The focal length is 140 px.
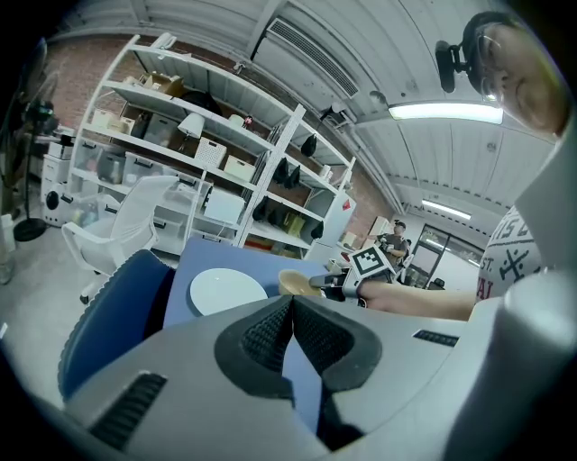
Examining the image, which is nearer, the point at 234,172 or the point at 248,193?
the point at 234,172

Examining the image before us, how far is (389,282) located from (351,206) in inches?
78.86

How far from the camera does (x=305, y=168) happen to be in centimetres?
139.3

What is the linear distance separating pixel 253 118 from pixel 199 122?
85.2 centimetres

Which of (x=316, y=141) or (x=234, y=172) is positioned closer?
(x=234, y=172)

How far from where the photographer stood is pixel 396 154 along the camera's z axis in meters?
2.13

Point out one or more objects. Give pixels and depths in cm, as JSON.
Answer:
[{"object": "white plate", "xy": [225, 290], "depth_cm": 24.3}]

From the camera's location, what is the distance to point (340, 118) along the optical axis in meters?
1.81

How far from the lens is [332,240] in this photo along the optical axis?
210.8 cm

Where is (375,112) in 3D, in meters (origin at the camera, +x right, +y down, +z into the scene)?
(1.329, -1.779, 1.499)

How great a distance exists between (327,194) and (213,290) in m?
1.92

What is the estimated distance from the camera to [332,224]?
1970 mm

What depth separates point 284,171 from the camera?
125.4 cm

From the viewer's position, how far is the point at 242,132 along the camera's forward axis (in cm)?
99.9

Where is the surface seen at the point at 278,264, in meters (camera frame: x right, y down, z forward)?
(-0.041, 0.136, 0.507)

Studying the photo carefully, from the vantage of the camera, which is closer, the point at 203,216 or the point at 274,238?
the point at 203,216

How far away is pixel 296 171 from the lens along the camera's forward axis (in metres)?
1.30

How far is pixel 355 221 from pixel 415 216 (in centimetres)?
268.5
